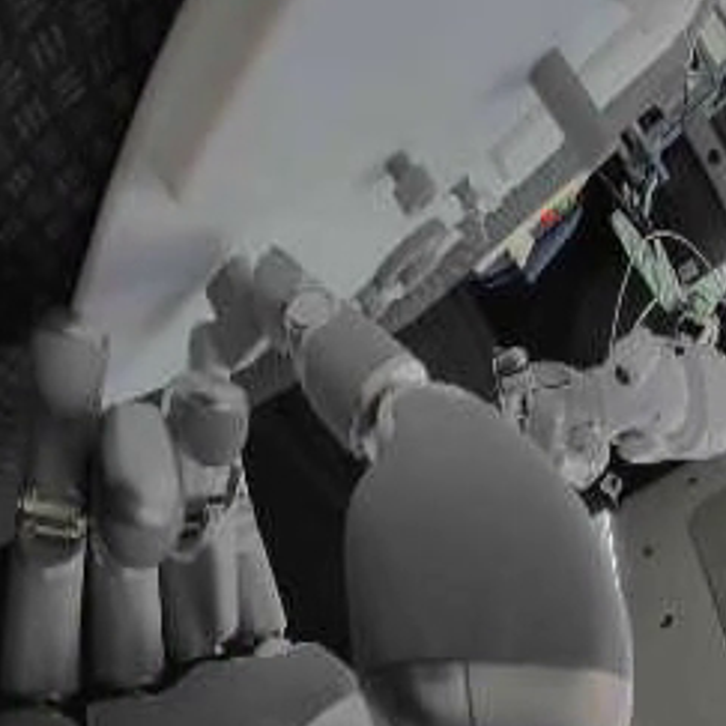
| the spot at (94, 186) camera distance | 76 mm |
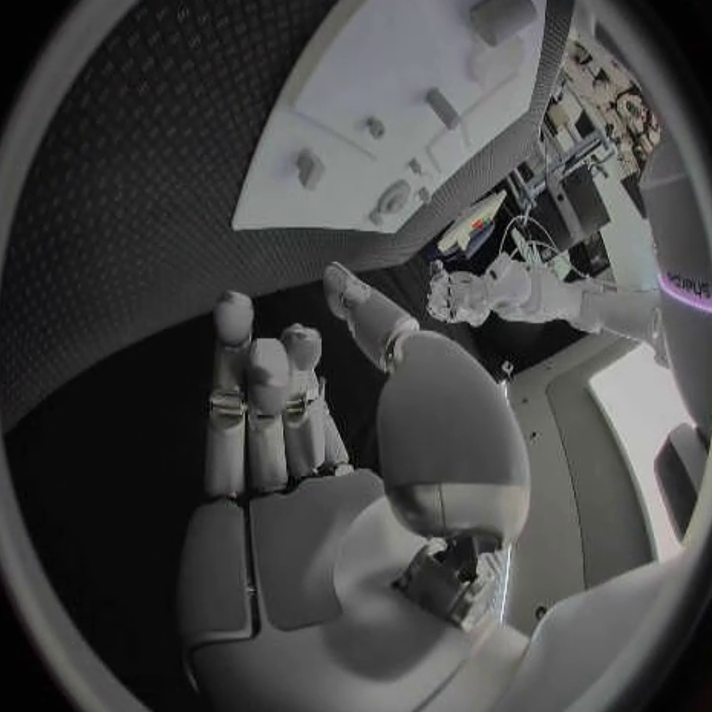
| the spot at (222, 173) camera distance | 118 mm |
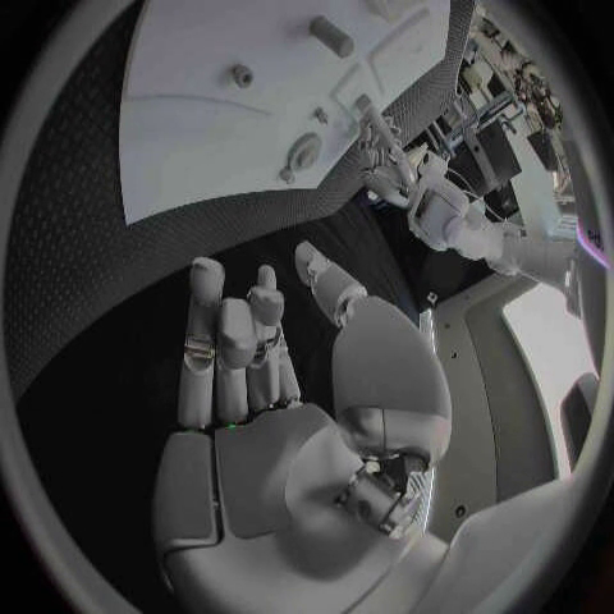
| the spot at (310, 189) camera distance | 392 mm |
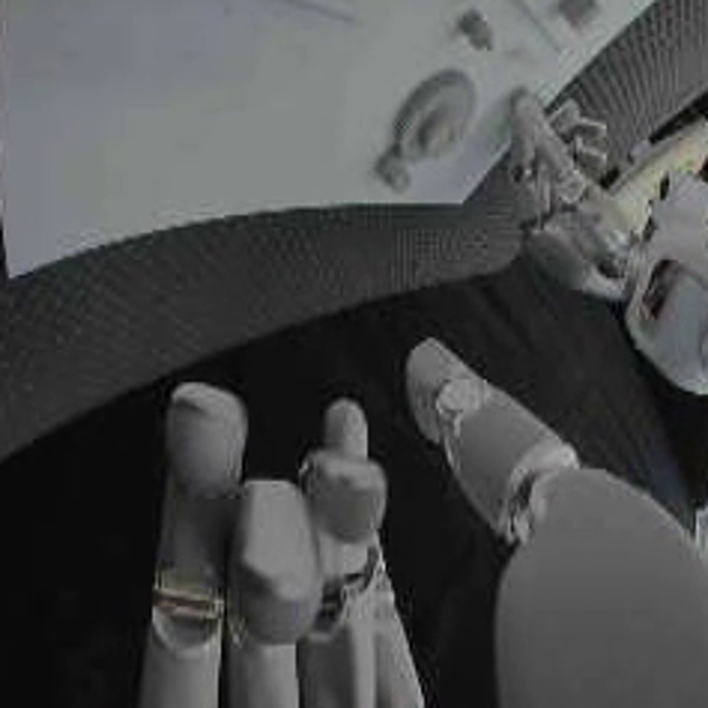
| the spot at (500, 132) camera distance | 341 mm |
